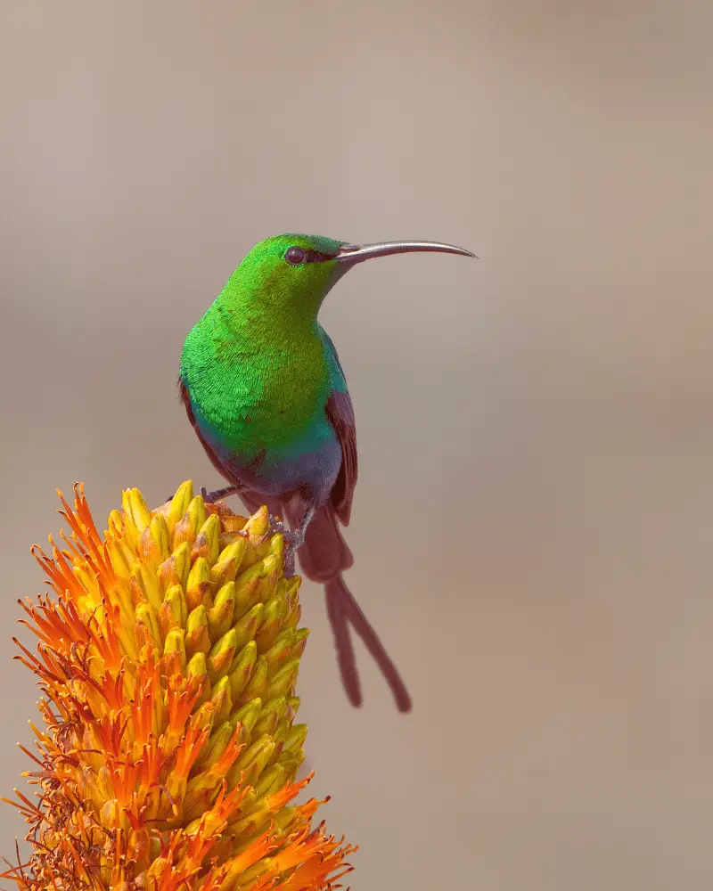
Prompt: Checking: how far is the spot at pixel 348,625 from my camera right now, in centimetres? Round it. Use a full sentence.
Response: In this image, the depth of the spot at pixel 348,625 is roughly 35 centimetres.

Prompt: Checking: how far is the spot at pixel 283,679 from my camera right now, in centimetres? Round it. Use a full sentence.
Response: In this image, the depth of the spot at pixel 283,679 is roughly 28 centimetres.

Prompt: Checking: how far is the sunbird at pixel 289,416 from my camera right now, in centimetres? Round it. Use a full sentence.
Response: In this image, the depth of the sunbird at pixel 289,416 is roughly 33 centimetres.

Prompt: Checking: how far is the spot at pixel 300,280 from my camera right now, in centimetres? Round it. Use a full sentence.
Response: In this image, the depth of the spot at pixel 300,280 is roughly 33 centimetres.

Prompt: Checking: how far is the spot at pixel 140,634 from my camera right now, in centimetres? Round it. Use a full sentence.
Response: In this image, the depth of the spot at pixel 140,634 is roughly 27 centimetres.

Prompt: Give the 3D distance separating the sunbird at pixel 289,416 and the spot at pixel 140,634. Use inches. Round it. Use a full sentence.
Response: The 3D distance between the sunbird at pixel 289,416 and the spot at pixel 140,634 comes to 3 inches.

